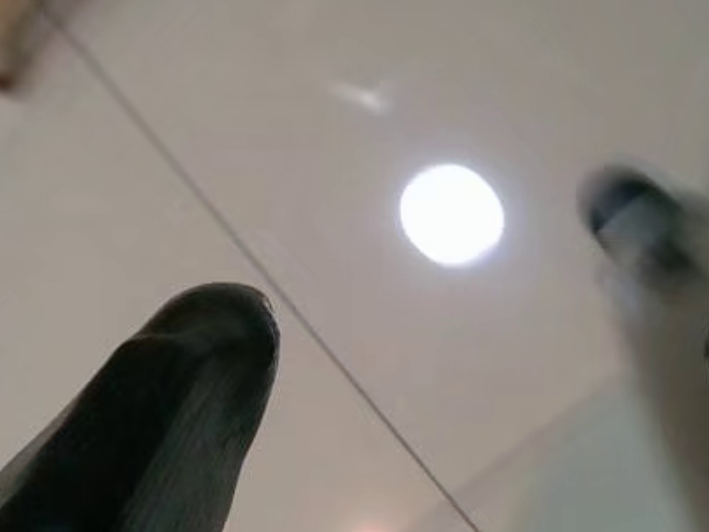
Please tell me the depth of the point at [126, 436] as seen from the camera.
67 millimetres.
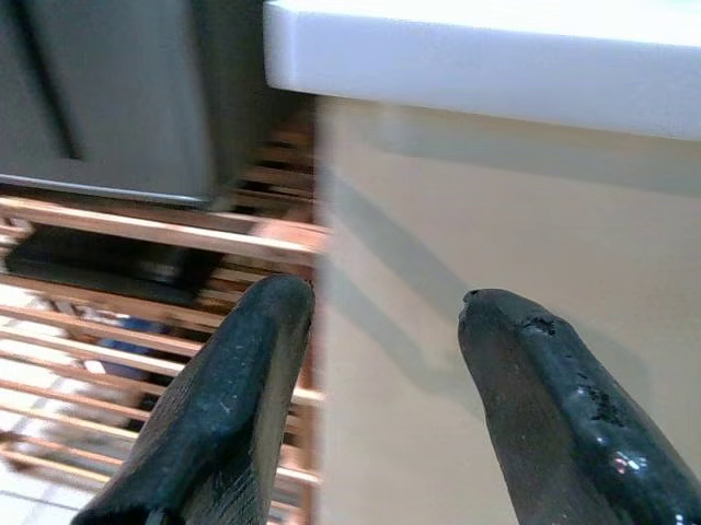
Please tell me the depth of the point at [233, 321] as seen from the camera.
72 millimetres.
